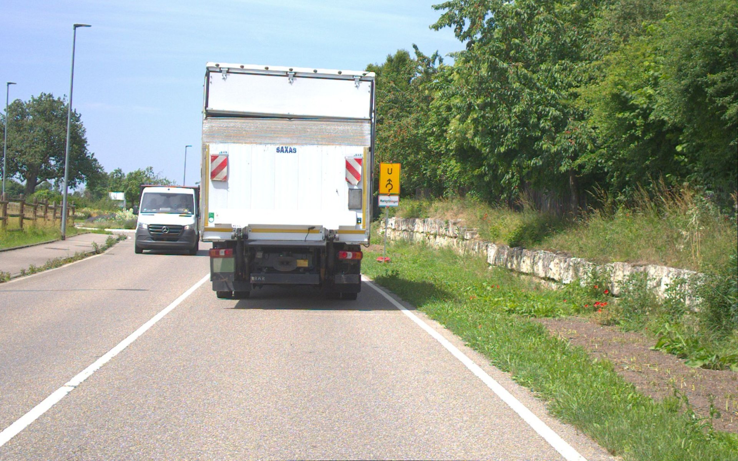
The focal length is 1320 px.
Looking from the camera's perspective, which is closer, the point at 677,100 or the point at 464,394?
the point at 464,394

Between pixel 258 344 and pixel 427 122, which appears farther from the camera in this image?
pixel 427 122

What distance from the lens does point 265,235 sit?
19.3m

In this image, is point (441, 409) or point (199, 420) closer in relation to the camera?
point (199, 420)

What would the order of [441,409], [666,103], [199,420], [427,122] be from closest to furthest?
[199,420]
[441,409]
[666,103]
[427,122]

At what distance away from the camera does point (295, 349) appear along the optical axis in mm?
14518

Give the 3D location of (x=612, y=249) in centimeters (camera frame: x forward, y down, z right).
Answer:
(2321, 42, 434)

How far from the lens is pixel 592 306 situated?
21315 millimetres

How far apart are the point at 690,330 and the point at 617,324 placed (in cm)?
342

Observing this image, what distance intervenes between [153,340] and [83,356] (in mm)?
1880

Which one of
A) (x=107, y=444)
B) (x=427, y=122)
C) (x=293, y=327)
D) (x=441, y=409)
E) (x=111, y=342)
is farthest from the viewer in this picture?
(x=427, y=122)

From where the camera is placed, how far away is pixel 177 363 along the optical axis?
42.5 ft

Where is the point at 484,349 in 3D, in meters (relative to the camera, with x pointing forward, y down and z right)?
(14.64, 1.36, 1.31)

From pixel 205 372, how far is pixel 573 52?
720 inches

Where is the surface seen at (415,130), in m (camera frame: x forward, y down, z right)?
(49.87, -3.61, 1.86)

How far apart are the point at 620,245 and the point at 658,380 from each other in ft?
35.0

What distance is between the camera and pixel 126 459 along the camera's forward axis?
8.04 metres

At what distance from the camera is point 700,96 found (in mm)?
18983

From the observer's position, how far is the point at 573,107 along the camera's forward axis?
27265mm

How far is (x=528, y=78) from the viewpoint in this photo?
96.8 feet

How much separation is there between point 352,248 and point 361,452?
1333 centimetres

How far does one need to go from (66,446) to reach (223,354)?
5.61m

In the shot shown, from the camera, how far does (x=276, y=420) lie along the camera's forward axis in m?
9.59
